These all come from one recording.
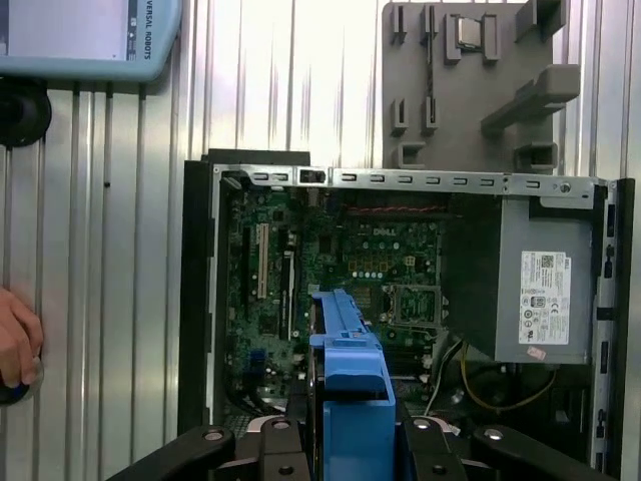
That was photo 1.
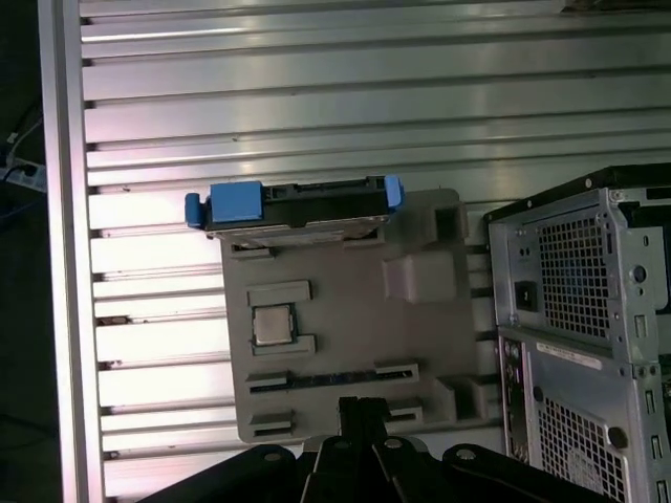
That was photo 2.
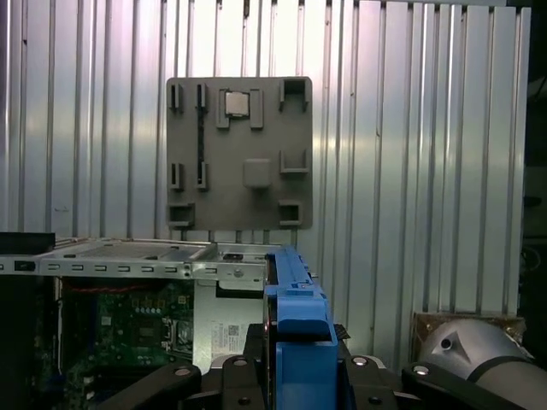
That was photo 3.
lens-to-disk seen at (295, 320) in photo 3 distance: 4.9 inches
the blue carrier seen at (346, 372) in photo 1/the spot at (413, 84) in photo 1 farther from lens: the spot at (413, 84) in photo 1
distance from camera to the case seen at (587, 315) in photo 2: 10.3 inches
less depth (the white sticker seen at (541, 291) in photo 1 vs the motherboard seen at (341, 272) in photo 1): the white sticker
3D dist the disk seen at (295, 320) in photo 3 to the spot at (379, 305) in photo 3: 16.3 inches
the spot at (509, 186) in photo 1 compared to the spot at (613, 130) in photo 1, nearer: the spot at (509, 186) in photo 1
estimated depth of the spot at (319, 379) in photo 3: 4.7 inches
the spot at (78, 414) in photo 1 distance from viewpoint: 19.1 inches
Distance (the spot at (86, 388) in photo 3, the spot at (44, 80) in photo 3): 17.3 inches
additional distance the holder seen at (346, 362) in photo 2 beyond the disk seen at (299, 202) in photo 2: 5.6 inches
